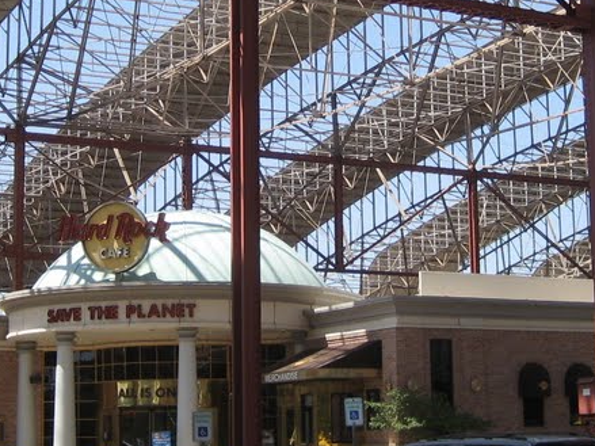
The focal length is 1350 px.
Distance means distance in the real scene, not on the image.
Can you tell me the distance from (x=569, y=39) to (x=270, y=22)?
12.5 meters

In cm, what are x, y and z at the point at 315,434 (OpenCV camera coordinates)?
(51, 612, 3930)

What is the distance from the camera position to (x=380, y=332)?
120 ft

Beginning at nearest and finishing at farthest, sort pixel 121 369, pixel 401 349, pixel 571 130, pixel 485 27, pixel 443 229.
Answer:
pixel 401 349, pixel 121 369, pixel 485 27, pixel 571 130, pixel 443 229

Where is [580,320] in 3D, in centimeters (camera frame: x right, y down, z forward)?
(809, 279, 3861)

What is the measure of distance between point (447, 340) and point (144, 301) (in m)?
9.05

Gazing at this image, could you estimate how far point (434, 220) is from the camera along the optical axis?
74.5m

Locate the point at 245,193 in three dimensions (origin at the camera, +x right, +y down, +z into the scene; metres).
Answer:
(-0.93, -0.54, 24.53)

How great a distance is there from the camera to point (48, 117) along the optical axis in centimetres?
5315

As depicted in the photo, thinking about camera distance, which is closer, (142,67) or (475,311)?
(475,311)

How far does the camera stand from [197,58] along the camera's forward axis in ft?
160

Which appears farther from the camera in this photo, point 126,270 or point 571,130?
point 571,130

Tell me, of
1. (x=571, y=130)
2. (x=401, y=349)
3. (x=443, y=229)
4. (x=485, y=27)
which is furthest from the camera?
(x=443, y=229)

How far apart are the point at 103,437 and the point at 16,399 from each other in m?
4.51

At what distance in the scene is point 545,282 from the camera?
38.7 meters

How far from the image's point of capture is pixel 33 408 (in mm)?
43560

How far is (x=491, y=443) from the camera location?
17783 millimetres

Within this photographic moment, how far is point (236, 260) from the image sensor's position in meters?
24.7

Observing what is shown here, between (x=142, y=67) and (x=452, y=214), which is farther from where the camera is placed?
(x=452, y=214)

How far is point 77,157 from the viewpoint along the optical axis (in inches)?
2529

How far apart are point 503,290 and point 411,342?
384 cm

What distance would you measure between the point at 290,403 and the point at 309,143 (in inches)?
929

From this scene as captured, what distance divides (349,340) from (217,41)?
17.0 meters
